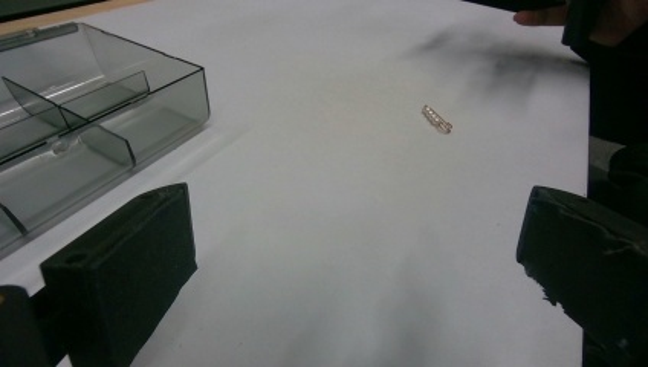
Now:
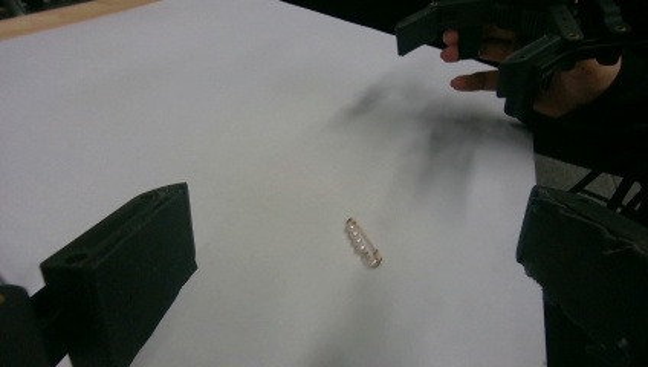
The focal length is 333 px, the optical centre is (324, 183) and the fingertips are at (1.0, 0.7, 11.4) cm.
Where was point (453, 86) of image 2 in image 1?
[515, 20]
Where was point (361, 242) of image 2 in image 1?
[436, 117]
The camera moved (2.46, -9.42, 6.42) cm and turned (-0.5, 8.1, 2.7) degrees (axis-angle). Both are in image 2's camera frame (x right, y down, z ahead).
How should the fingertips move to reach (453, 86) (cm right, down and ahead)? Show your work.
Same point in image 1: (515, 20)
Lens distortion: small
Without the rotation = (515, 20) rotated by (0.5, -8.1, -2.7) degrees = (450, 20)
Disparity in y = 20 − 86 = -66 px
Pixels from centre = 20 − 183 = -163 px
Depth = (focal length × move down − pixels from centre × move ahead) ÷ disparity = (333 × (-9.42) − (-163) × 6.42) ÷ (-66) = (-3136.86 − (-1046.46)) ÷ (-66) = -2090.4 ÷ (-66) = 31.7 cm
Right of the camera = (x − centre x) × depth ÷ focal length = (453 − 324) × 31.7 ÷ 333 = 12.3 cm
Down from the camera = (y − centre y) × depth ÷ focal length = (86 − 183) × 31.7 ÷ 333 = -9.2 cm
From the fingertips = (right, down, depth) − fingertips = (12.3, -9.2, 31.7) − (1.0, 0.7, 11.4) = (11.3, -9.9, 20.3) cm
Would closing now pinch that exact spot? no
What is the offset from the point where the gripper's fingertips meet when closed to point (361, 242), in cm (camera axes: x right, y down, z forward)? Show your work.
Same point in image 1: (436, 117)
Lens distortion: small
Without the rotation = (436, 117) rotated by (0.5, -8.1, -2.7) degrees = (383, 112)
Disparity in y = 112 − 242 = -130 px
Pixels from centre = 112 − 183 = -71 px
Depth = (focal length × move down − pixels from centre × move ahead) ÷ disparity = (333 × (-9.42) − (-71) × 6.42) ÷ (-130) = (-3136.86 − (-455.82)) ÷ (-130) = -2681.04 ÷ (-130) = 20.6 cm
Right of the camera = (x − centre x) × depth ÷ focal length = (361 − 324) × 20.6 ÷ 333 = 2.3 cm
Down from the camera = (y − centre y) × depth ÷ focal length = (242 − 183) × 20.6 ÷ 333 = 3.6 cm
From the fingertips = (right, down, depth) − fingertips = (2.3, 3.6, 20.6) − (1.0, 0.7, 11.4) = (1.3, 2.9, 9.2) cm
Would closing now pinch that exact spot? no
